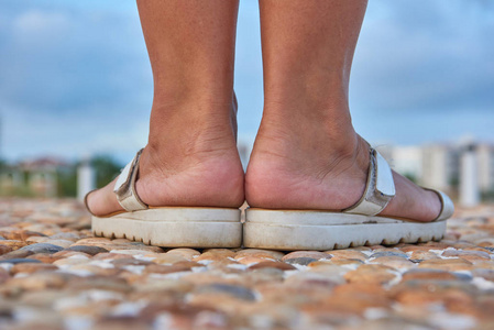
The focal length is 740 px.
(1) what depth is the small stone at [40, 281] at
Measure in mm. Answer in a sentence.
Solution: From the lens, the small stone at [40, 281] is about 457 millimetres away.
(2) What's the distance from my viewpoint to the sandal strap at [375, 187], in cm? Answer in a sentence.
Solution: In this image, the depth of the sandal strap at [375, 187] is roughly 65 centimetres.
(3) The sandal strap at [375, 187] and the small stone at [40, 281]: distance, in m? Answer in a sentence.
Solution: The sandal strap at [375, 187] and the small stone at [40, 281] sit about 0.31 metres from each other.
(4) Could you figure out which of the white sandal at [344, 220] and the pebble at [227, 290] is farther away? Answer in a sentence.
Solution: Between the white sandal at [344, 220] and the pebble at [227, 290], the object deeper in the scene is the white sandal.
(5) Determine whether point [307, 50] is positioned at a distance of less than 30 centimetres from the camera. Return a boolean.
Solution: False
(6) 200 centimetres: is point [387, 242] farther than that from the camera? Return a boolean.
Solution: False
